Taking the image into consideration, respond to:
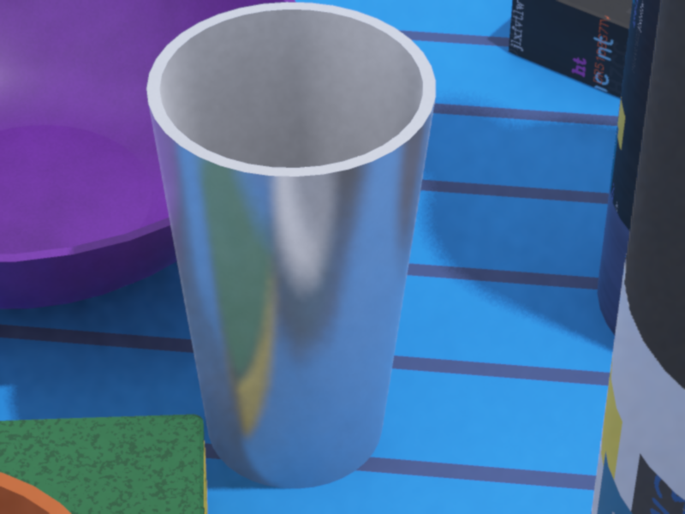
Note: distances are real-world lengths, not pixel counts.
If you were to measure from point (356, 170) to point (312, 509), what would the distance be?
0.11 metres

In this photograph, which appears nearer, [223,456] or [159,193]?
[223,456]

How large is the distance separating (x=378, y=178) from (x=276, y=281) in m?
0.04

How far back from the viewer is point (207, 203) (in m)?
0.47

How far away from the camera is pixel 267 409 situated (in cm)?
51.6

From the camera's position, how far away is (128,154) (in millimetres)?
637

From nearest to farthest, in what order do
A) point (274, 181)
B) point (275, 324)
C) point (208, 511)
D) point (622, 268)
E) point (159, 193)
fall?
point (274, 181), point (275, 324), point (208, 511), point (622, 268), point (159, 193)

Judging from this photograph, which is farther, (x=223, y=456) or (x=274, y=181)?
(x=223, y=456)

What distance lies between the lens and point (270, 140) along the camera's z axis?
20.71 inches

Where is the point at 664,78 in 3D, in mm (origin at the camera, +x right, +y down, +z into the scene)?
(52, -29, 329)

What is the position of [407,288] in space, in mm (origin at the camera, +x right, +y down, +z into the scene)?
(19, 9, 598)

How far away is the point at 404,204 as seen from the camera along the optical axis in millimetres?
482

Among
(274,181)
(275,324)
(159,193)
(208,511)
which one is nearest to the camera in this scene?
(274,181)

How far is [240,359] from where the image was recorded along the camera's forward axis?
19.91 inches

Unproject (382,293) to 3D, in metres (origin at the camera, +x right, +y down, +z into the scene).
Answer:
(0.010, 0.009, 0.498)

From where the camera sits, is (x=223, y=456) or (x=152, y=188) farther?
(x=152, y=188)

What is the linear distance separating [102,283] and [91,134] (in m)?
0.11

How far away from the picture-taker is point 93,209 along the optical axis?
61.7 cm

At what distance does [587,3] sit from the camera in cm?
65.7

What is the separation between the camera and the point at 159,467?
0.50 metres

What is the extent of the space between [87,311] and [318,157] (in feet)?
0.33

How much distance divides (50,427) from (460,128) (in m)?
0.20

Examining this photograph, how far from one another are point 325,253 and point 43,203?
169mm
